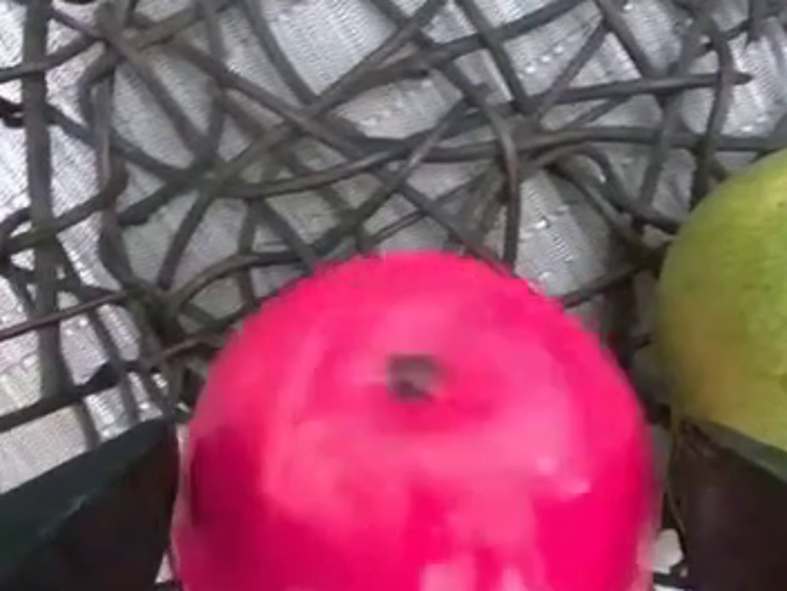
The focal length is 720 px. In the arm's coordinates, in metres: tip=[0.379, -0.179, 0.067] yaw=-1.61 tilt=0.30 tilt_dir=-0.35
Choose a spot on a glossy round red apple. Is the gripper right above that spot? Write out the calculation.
Glossy round red apple: at (418, 522)
Where the gripper would land: (420, 448)
Offset right in the picture ≈ -0.003 m
Offset up in the picture ≈ -0.006 m
Picture right, in the arm's axes = (cos(yaw), sin(yaw)) = (cos(-1.61), sin(-1.61)) = (-0.039, -0.999)
Picture up, in the arm's axes = (-sin(yaw), cos(yaw)) = (0.999, -0.039)
Move = offset right × picture right + offset up × picture up = -0.003 × (-0.039, -0.999) + (-0.006) × (0.999, -0.039) = (-0.006, 0.003) m
New position = tip + move = (0.379, -0.179) + (-0.006, 0.003) = (0.373, -0.176) m
Distance to move = √((-0.006)² + 0.003²) = 0.007 m
Lined up (within 0.02 m)? 0.007 < 0.02, so yes
